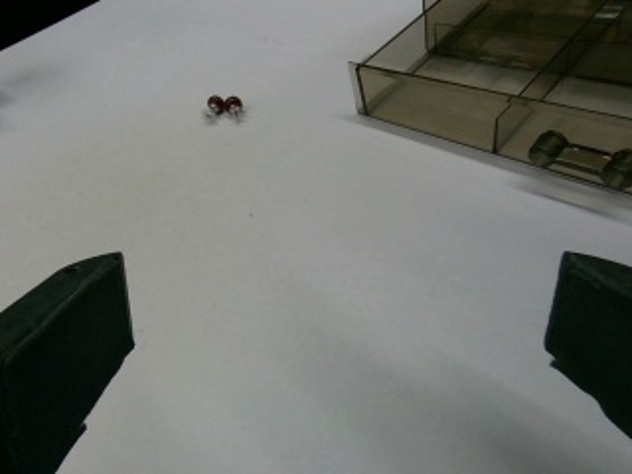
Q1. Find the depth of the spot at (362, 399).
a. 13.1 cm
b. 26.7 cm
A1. a.

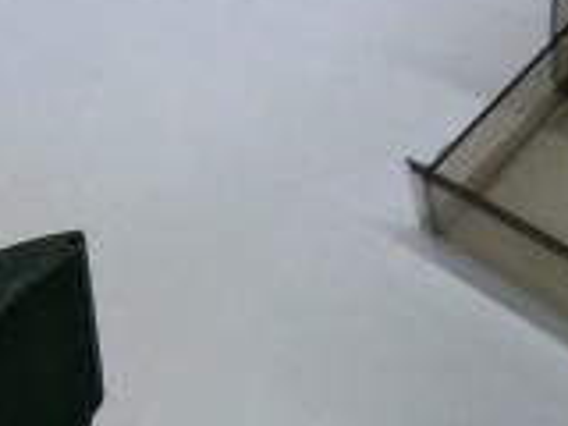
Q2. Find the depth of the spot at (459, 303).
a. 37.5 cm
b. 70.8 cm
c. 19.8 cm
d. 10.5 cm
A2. c.

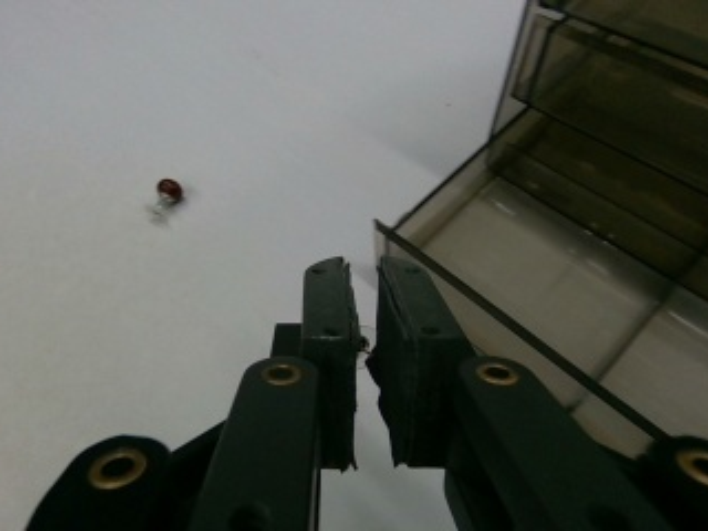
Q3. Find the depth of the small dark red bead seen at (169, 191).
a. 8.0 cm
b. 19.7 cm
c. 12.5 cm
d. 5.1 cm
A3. b.

